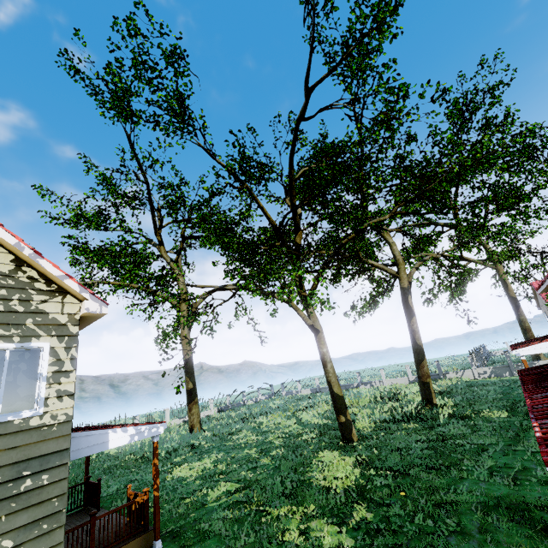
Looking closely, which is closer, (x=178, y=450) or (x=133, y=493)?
(x=133, y=493)

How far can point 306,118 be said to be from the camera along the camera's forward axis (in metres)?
13.9

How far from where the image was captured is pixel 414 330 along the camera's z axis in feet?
66.2

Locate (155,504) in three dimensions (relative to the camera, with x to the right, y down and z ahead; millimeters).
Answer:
(-3496, 6803, 8078)

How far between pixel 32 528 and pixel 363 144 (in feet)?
68.0

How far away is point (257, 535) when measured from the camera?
757 cm

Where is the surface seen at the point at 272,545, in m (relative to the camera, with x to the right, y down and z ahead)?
(-0.03, 6.87, 6.94)

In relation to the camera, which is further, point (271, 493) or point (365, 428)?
point (365, 428)

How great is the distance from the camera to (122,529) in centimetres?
842

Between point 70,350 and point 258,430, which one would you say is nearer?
point 70,350

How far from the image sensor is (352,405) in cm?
2312

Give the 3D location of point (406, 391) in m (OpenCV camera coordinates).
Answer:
(12.91, 11.49, 26.73)

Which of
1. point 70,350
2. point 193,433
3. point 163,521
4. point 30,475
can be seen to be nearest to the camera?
point 30,475

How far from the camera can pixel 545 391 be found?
388cm

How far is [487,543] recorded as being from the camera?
5809 mm

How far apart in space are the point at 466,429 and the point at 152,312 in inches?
691

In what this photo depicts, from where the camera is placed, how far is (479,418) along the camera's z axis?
1426 centimetres

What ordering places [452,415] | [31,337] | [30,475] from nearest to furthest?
[30,475] → [31,337] → [452,415]

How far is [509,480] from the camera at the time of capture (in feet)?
26.3

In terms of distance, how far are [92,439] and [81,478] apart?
1397 cm

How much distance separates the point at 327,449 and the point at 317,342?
548cm

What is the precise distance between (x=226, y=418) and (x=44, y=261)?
27775 mm

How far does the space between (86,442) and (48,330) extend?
3.57 metres
